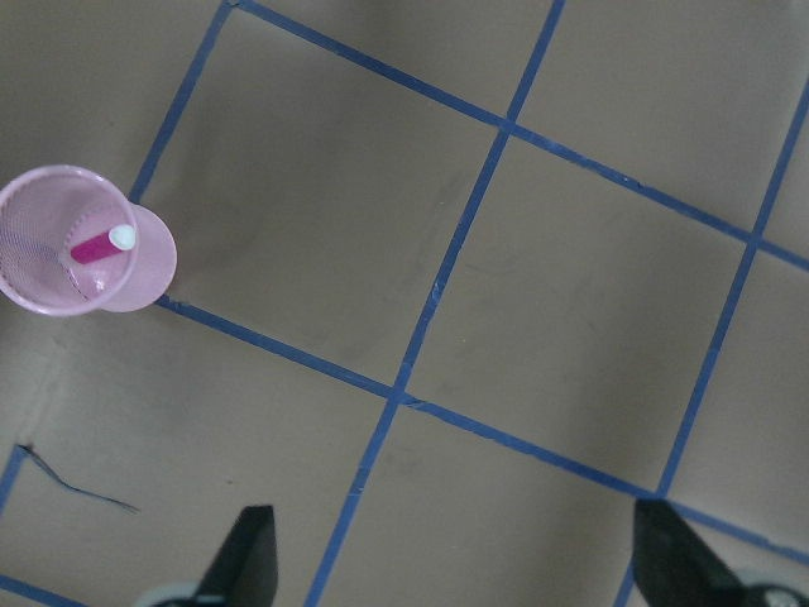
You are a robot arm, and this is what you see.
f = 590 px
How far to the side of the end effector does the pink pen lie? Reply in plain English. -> I need to move sideways to line up with the pink pen, and the move is 0.184 meters to the left.
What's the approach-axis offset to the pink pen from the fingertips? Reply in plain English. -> The remaining forward travel before the fingers are even with the pink pen is 0.196 meters.
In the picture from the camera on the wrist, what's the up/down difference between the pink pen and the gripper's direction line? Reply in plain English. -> In the gripper frame, the vertical correction needed to align with the pink pen is 0.074 meters up.
